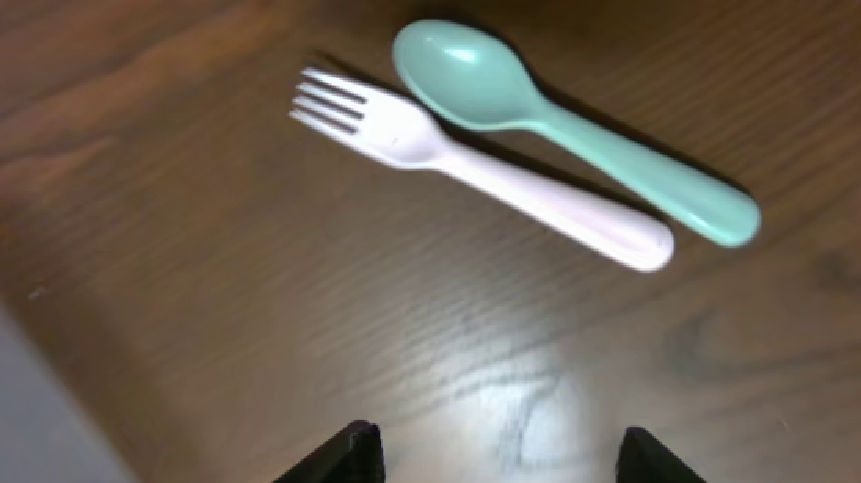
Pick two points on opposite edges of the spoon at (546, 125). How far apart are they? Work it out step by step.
Physical span ~ 16.1 cm
Edges: (398, 33), (738, 245)
Apparent span = sqrt((738 - 398)**2 + (245 - 33)**2) = 401 px
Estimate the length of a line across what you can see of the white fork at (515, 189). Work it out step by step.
Physical span ~ 16.5 cm
Edges: (298, 84), (665, 262)
Apparent span = sqrt((665 - 298)**2 + (262 - 84)**2) = 408 px
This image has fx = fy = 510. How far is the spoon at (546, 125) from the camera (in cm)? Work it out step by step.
Distance from the camera = focal length * physical span / apparent span = 510 * 16.1 / 401 = 20.5 cm
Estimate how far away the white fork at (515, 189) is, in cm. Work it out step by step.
Distance from the camera = focal length * physical span / apparent span = 510 * 16.5 / 408 = 20.6 cm
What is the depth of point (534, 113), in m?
0.20
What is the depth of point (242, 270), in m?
0.22
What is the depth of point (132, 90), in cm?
19.7
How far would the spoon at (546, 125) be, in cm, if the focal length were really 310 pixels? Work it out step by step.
Distance from the camera = focal length * physical span / apparent span = 310 * 16.1 / 401 = 12.4 cm
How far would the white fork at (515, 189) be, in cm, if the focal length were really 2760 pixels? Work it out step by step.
Distance from the camera = focal length * physical span / apparent span = 2760 * 16.5 / 408 = 111.6 cm
